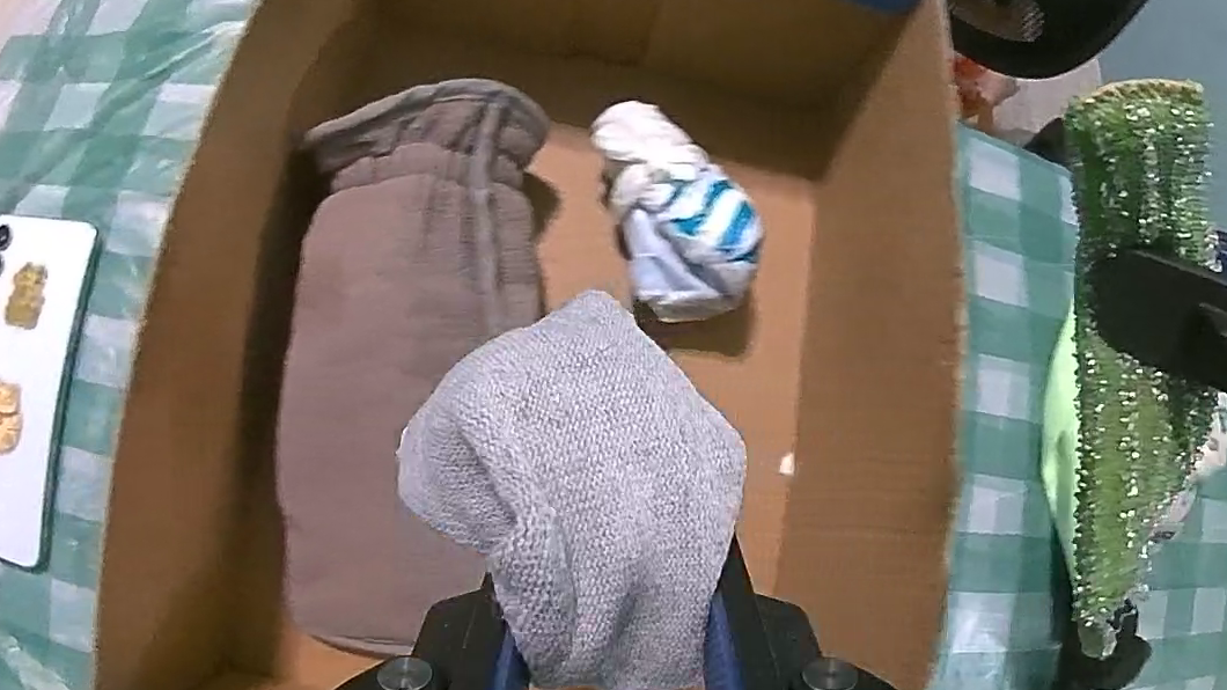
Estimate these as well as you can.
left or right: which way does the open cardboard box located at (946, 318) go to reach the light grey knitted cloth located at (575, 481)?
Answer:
Left.
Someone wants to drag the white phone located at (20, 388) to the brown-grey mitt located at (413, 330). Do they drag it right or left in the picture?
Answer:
Right.
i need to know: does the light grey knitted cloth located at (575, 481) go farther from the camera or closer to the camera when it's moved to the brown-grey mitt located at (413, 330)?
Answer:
Farther.
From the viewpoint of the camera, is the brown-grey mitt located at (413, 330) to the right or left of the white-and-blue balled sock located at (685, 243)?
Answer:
Left.
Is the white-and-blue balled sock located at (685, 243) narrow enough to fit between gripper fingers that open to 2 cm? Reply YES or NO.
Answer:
NO.
